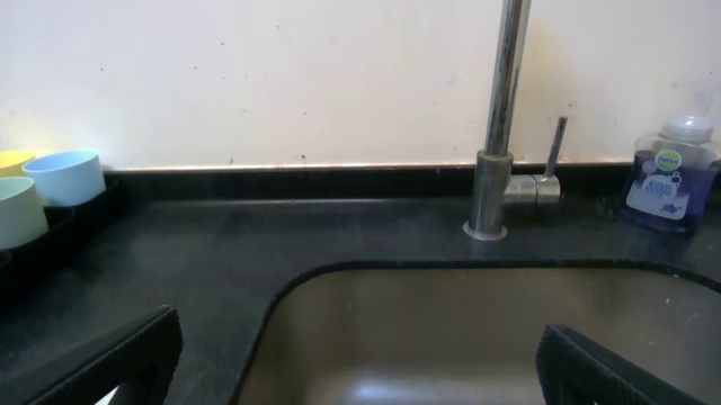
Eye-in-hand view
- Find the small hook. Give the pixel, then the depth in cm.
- I can't answer that: there isn't a small hook in the photo.
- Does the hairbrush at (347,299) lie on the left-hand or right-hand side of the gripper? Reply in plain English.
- The camera can't see the hairbrush from here.
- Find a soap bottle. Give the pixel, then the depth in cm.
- (670,169), 38cm
